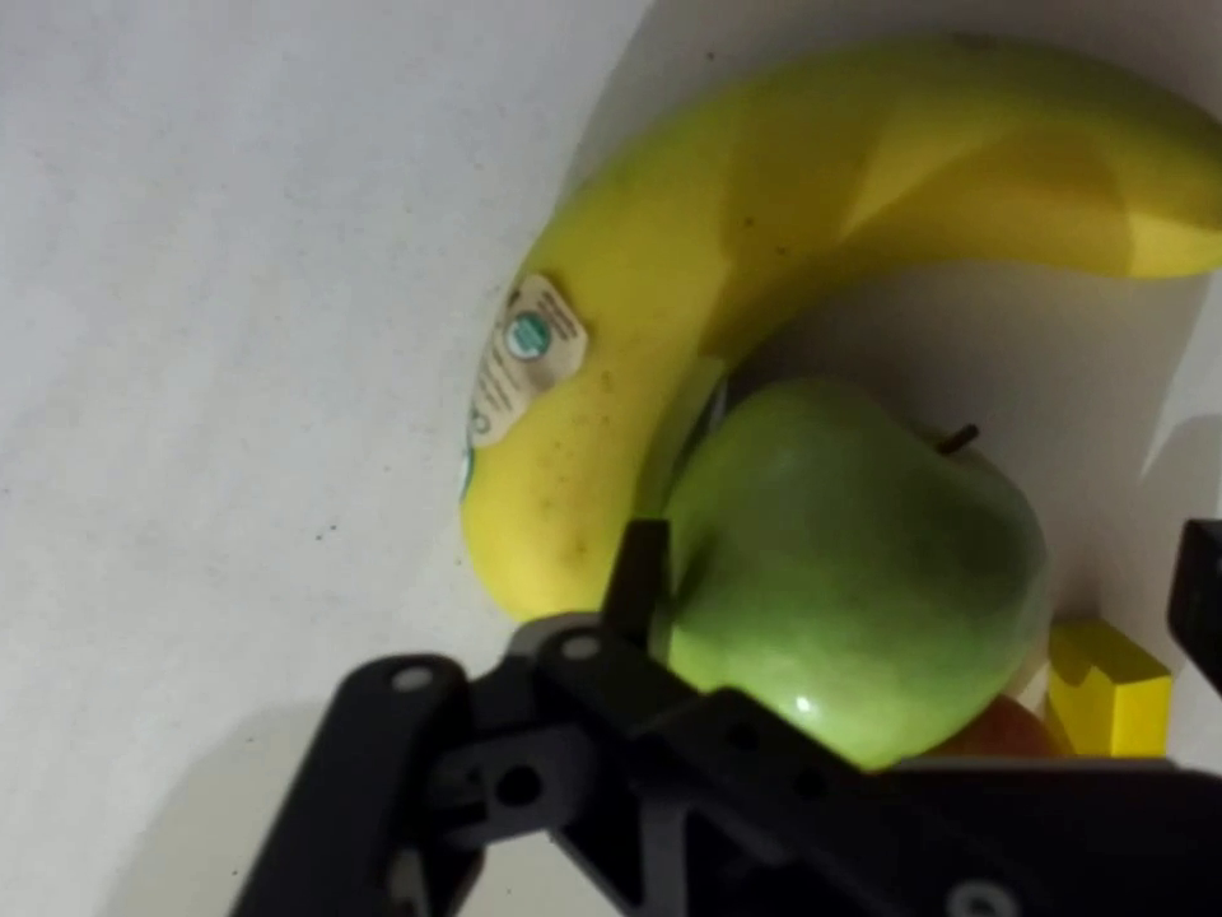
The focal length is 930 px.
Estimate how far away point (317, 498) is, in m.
0.185
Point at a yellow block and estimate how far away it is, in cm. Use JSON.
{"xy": [1109, 679], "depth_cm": 21.2}
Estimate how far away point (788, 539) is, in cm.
15.6
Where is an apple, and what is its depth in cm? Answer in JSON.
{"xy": [859, 558], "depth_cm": 15.4}
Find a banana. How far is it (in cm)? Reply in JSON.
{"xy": [945, 148], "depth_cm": 16.1}
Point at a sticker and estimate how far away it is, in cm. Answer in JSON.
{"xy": [537, 339], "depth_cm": 15.5}
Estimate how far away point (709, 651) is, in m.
0.158
